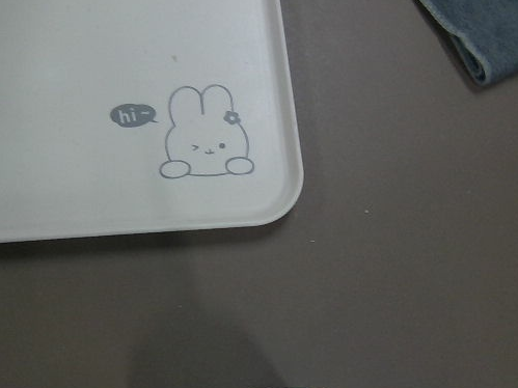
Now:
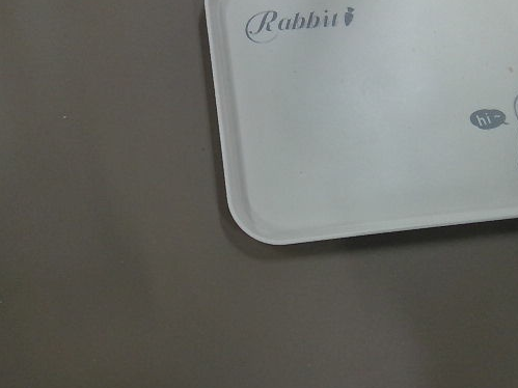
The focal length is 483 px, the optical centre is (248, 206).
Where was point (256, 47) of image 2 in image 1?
out of view
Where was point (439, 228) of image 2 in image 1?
[43, 243]
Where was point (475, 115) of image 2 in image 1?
[118, 110]
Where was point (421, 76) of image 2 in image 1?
[61, 61]
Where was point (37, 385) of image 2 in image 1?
out of view
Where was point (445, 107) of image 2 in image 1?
[83, 99]
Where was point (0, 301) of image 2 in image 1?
out of view
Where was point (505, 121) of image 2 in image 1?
[153, 119]
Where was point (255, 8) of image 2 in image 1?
out of view
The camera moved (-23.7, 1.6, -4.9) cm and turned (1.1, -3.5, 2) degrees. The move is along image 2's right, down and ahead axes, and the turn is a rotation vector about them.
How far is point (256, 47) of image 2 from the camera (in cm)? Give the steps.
Match in image 1: out of view, so can't triangulate
Depth ≈ 36.6 cm
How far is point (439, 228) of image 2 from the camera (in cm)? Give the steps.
Match in image 1: (43, 243)
Lens distortion: small
Without the rotation = (43, 243) rotated by (-1.1, 3.5, -2) degrees = (78, 258)
Shift in x = 78 − 439 = -361 px
Pixels from centre = 78 − 248 = -170 px
Depth = (focal length × move right − pixels from centre × move ahead) / shift = (483 × (-23.7) − (-170) × (-4.9)) / (-361) = (-11447.1 − 833) / (-361) = -12280.1 / (-361) = 34.0 cm
